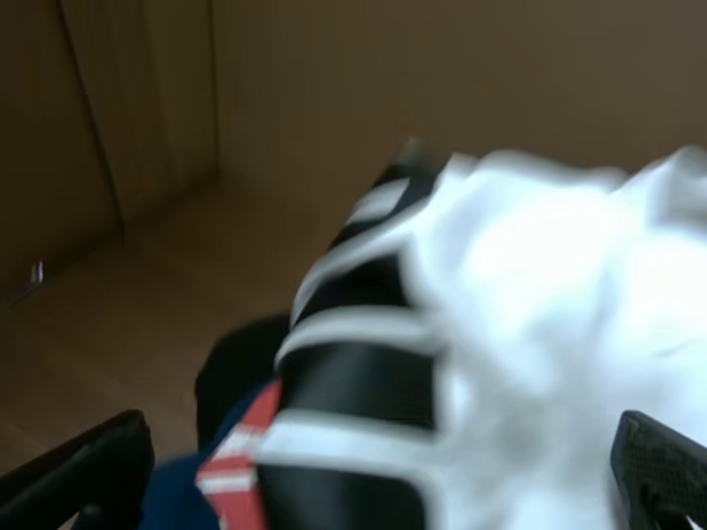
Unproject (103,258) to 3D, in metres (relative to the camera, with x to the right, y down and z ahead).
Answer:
(-0.187, -0.005, 0.372)

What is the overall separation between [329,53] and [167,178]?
17.7 centimetres

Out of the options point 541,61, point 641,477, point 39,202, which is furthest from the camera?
point 39,202

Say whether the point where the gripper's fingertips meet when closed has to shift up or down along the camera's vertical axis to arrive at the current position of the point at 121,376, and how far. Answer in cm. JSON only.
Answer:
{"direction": "down", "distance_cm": 3.5}

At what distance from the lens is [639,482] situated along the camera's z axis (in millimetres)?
83

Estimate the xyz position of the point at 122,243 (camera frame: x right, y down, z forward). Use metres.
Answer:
(-0.179, -0.017, 0.385)

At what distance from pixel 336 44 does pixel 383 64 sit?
0.038 meters

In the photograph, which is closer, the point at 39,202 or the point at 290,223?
the point at 39,202

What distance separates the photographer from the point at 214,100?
424mm

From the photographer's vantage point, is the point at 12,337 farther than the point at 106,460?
Yes

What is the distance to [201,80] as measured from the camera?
1.319 ft

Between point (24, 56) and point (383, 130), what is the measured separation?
22.3 cm

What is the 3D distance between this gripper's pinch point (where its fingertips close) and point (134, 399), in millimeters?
244

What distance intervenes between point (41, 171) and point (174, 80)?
119mm

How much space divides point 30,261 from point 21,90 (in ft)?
0.379

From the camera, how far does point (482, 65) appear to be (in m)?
0.289

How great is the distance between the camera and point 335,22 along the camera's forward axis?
328 millimetres

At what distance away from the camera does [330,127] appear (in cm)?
38.0

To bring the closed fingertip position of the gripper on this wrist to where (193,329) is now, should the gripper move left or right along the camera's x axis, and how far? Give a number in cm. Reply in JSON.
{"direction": "left", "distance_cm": 11.4}

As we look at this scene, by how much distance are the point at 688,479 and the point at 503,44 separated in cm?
26.5

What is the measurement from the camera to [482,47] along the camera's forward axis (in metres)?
0.283

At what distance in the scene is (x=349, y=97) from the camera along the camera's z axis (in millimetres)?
356

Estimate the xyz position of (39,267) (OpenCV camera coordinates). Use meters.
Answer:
(-0.220, 0.002, 0.350)

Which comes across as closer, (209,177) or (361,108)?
(361,108)

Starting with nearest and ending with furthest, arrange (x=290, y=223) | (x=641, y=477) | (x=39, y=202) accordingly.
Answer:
(x=641, y=477) < (x=39, y=202) < (x=290, y=223)

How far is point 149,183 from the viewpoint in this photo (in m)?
0.404

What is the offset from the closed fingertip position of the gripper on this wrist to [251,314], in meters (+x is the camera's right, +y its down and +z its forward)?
(-0.078, 0.001, 0.253)
